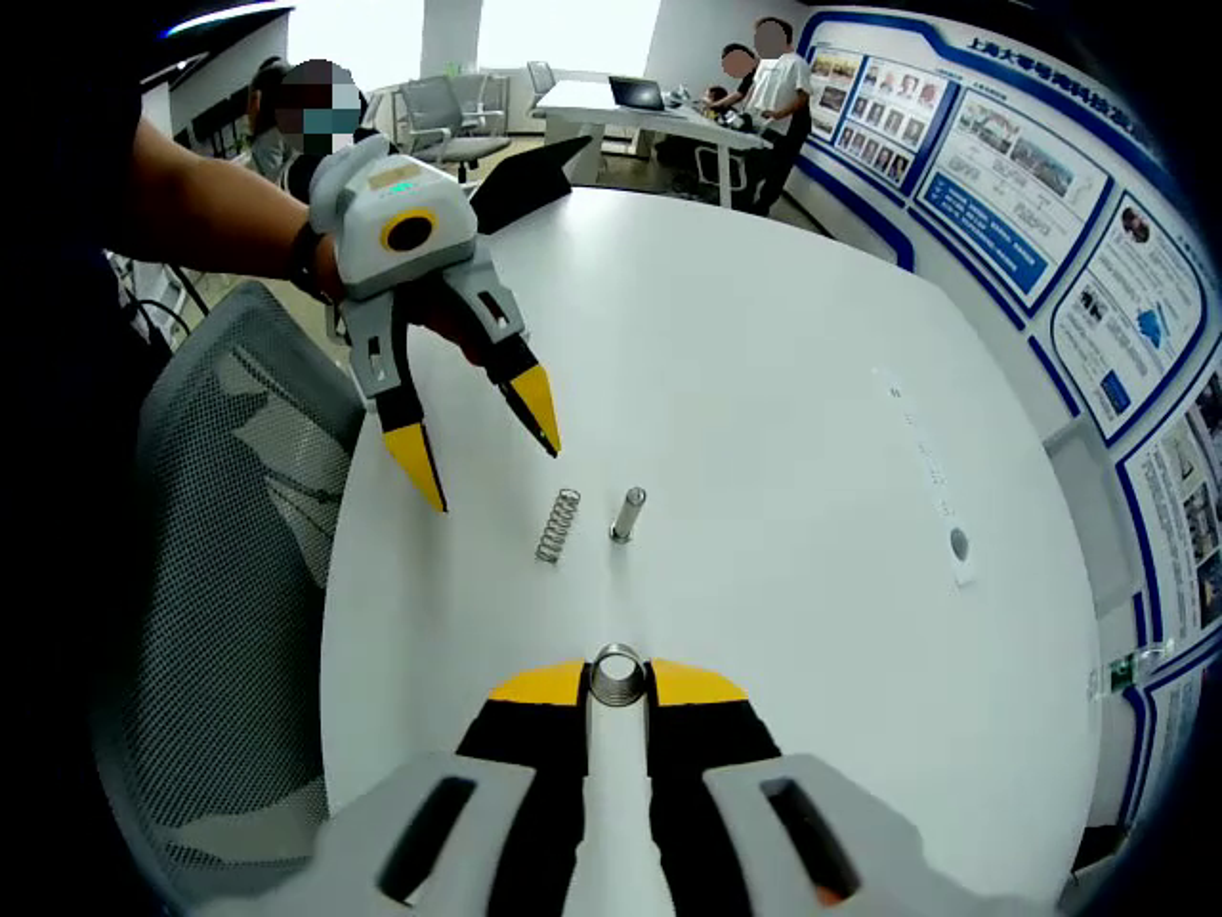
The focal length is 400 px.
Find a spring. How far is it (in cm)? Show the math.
Pixel: (548, 549)
Edge pixels: (545, 560), (571, 490)
Size in the image = √((571 − 545)² + (560 − 490)²) = 75 px
True size ≈ 5.2 cm
Distance from the camera = focal length × true size ÷ size in the image = 400 × 5.2 ÷ 75 = 27.7 cm
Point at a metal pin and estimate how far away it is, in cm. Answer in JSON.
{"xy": [621, 533], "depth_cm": 26.8}
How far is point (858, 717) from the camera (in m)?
0.23
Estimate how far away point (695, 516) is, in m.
0.30
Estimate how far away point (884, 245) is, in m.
2.01
